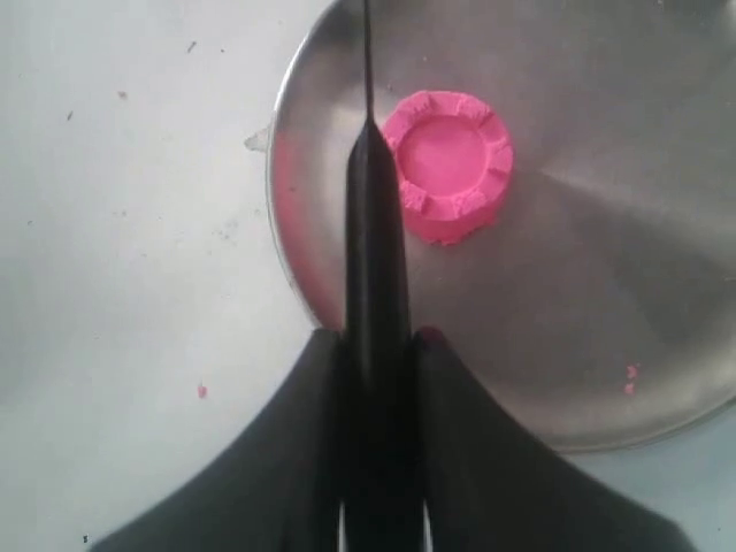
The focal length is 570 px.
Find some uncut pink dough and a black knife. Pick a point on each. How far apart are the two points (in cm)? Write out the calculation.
Uncut pink dough: at (450, 165), depth ≈ 26.8 cm
Black knife: at (370, 208), depth ≈ 12.9 cm
Gap across the image ≈ 5.0 cm
Depth gap = 26.8 - 12.9 = 13.9 cm
Total distance = √(gap across the image² + depth gap²) = √(5.0² + 13.9²) = 14.8 cm
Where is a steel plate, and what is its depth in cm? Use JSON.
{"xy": [645, 230], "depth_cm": 27.7}
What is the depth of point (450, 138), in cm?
27.3
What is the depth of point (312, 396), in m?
0.095
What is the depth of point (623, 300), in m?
0.270
